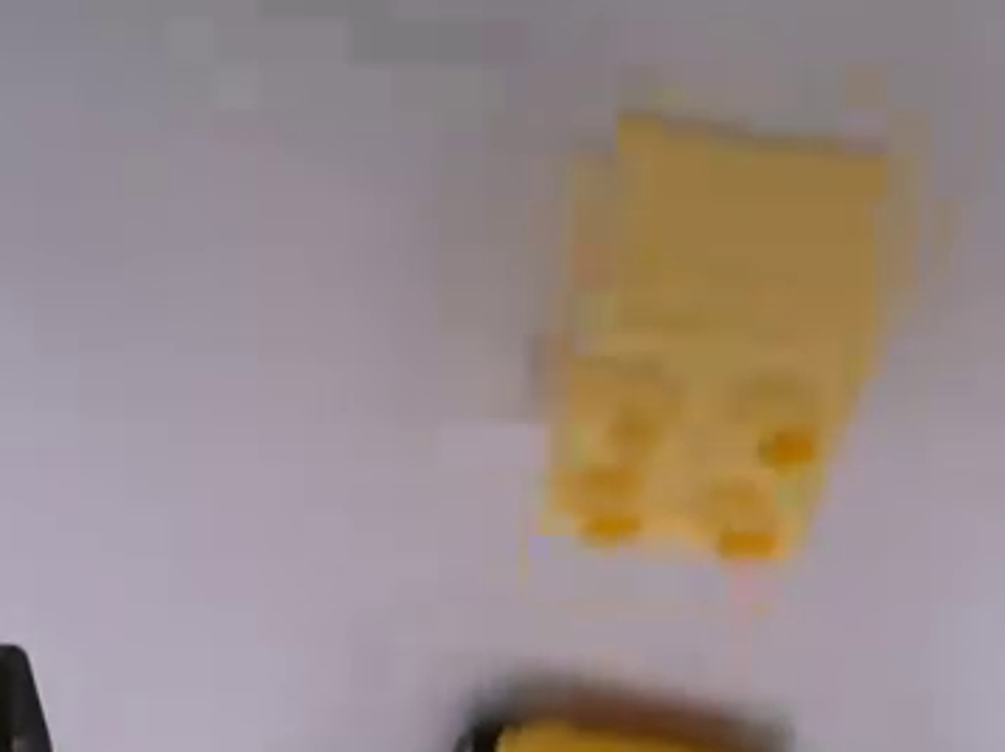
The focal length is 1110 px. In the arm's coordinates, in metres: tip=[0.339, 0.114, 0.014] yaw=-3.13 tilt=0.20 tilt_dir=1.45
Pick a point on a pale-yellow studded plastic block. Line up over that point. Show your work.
Pale-yellow studded plastic block: at (720, 332)
Spot straight below the gripper: (591, 426)
Error right in the image ≈ 0.013 m
Error up in the image ≈ 0.010 m
Image right, in the arm's axes = (cos(yaw), sin(yaw)) = (cos(-3.13), sin(-3.13)) = (-1.000, -0.012)
Image up, in the arm's axes = (-sin(yaw), cos(yaw)) = (0.012, -1.000)
Move = error right × image right + error up × image up = 0.013 × (-1.000, -0.012) + 0.010 × (0.012, -1.000) = (-0.013, -0.010) m
New position = tip + move = (0.339, 0.114) + (-0.013, -0.010) = (0.326, 0.104) m
Length of the move = √((-0.013)² + (-0.010)²) = 0.016 m
Lined up before the move (within 0.02 m)? 0.016 < 0.02, so yes
